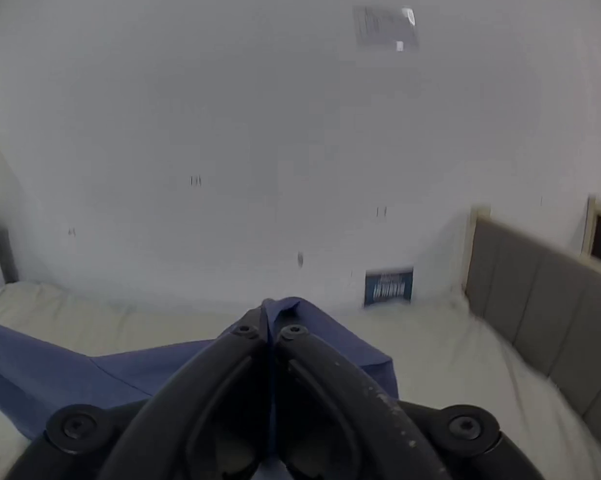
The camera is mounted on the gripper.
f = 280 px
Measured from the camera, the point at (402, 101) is 77.6 cm away.
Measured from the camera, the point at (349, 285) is 96.3 cm away.
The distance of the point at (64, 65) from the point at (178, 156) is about 74.0 cm.
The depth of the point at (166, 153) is 82.8 cm.
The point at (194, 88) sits 76.3 cm from the camera.
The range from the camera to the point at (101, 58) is 71.1 cm.
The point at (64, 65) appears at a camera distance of 70.5 cm.
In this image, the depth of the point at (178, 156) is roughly 83.2 cm.
